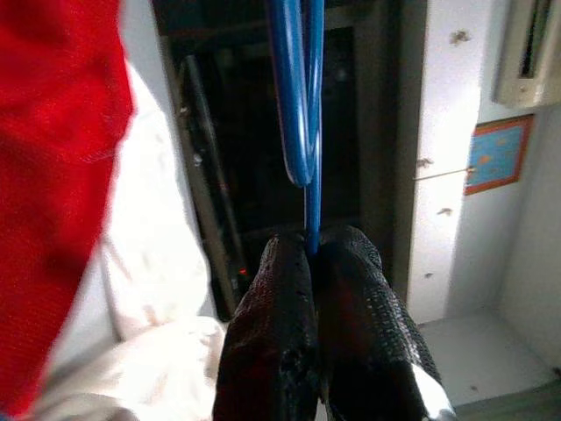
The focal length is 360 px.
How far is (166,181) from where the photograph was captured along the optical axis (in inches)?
11.98

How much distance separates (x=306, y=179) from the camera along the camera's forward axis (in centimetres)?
7.3

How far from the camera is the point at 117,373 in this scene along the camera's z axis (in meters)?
0.159

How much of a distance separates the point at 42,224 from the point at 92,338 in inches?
2.50

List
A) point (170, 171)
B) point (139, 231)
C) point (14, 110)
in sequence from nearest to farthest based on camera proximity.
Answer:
point (14, 110)
point (139, 231)
point (170, 171)

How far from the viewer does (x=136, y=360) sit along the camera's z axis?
0.578 feet

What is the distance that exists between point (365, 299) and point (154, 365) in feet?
0.547

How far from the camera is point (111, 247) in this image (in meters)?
0.217

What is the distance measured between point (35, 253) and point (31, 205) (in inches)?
0.76

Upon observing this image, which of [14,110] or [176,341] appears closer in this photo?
[14,110]

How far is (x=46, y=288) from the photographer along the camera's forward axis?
0.470 ft

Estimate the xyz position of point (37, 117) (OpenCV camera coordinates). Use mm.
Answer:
(-105, -38, 153)

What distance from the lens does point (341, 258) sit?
0.076m

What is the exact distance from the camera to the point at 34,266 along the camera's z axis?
14.0 cm

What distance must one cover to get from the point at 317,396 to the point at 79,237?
14.7cm

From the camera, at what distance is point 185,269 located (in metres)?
0.302

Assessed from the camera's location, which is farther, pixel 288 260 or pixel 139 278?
pixel 139 278

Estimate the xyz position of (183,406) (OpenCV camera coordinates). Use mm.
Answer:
(-54, 114, 200)

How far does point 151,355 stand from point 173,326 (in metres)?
0.034

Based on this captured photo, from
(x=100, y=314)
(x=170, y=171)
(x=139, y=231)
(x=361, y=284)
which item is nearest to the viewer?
(x=361, y=284)

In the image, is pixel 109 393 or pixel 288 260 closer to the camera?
pixel 288 260

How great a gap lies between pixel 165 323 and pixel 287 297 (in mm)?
203

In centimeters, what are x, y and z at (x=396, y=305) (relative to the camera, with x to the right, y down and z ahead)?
(2.2, 1.9, 6.5)
